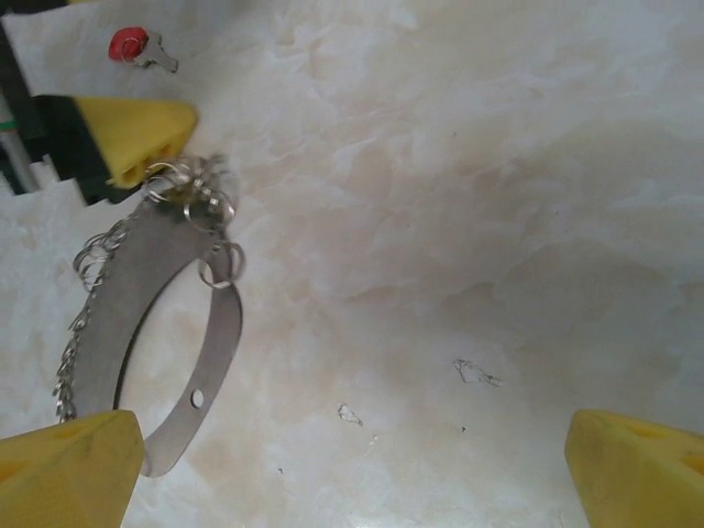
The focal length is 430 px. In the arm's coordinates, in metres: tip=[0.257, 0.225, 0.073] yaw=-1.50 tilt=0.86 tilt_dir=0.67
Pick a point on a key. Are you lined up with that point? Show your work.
Key: pixel (129, 44)
Where the gripper would land if lowered straight down: (456, 408)
Offset right in the picture ≈ -0.217 m
Offset up in the picture ≈ 0.235 m
Picture right, in the arm's axes = (cos(yaw), sin(yaw)) = (cos(-1.50), sin(-1.50)) = (0.071, -0.997)
Picture up, in the arm's axes = (-sin(yaw), cos(yaw)) = (0.997, 0.071)
Move = offset right × picture right + offset up × picture up = -0.217 × (0.071, -0.997) + 0.235 × (0.997, 0.071) = (0.219, 0.233) m
New position = tip + move = (0.257, 0.225) + (0.219, 0.233) = (0.476, 0.458) m
Length of the move = √(0.219² + 0.233²) = 0.320 m
Lined up (within 0.02 m)? 0.320 ≥ 0.02, so no
